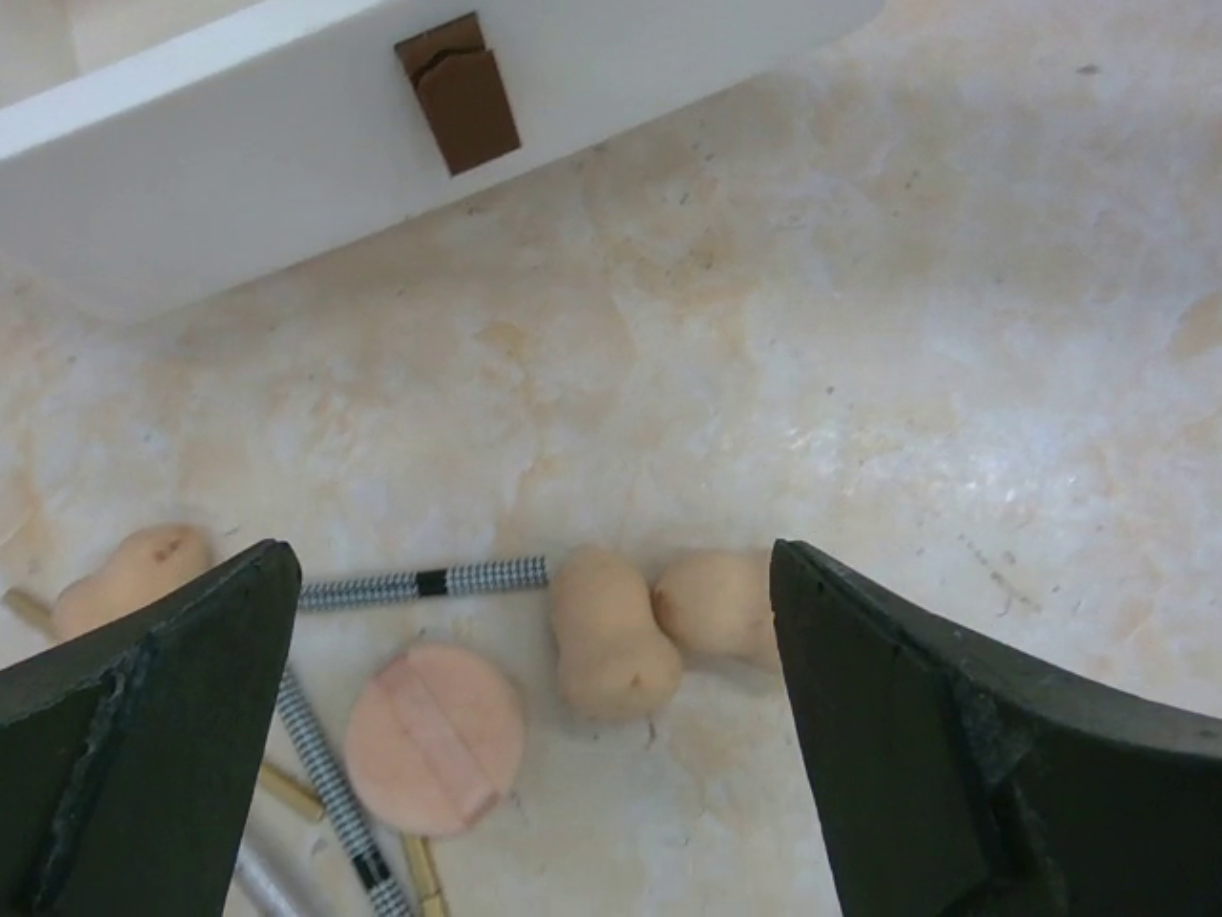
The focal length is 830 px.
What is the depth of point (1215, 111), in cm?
29.2
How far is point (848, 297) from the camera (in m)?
0.296
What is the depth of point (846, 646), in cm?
11.1
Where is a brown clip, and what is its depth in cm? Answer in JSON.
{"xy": [453, 71], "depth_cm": 18.9}
